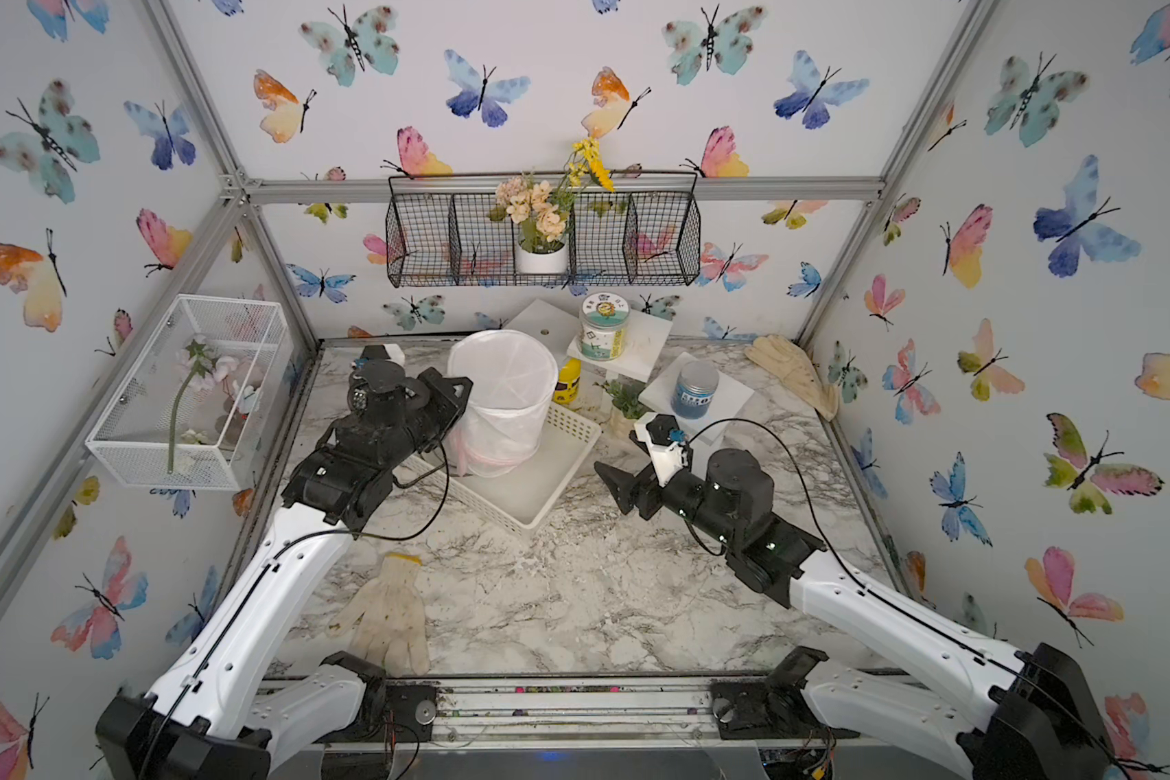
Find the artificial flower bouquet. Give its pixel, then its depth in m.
(541, 212), 0.824 m
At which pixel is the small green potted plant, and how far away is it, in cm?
(625, 395), 100.7 cm
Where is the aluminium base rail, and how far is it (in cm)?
(604, 713), 76.4 cm
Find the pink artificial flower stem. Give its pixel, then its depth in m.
(202, 366), 0.762 m
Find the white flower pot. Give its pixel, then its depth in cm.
(556, 261), 92.9 cm
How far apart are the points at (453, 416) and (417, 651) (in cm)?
42.6
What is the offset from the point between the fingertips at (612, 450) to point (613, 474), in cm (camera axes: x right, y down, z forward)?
-0.9, 2.5, -6.6
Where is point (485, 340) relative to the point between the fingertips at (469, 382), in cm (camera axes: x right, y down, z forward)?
1.8, -6.4, 5.4
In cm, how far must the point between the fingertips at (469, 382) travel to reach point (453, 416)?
10.4
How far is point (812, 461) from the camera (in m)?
1.03
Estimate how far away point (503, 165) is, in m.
0.91
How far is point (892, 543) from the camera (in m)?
0.96
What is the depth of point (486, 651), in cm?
81.3
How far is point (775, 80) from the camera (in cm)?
85.0
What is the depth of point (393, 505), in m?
0.93
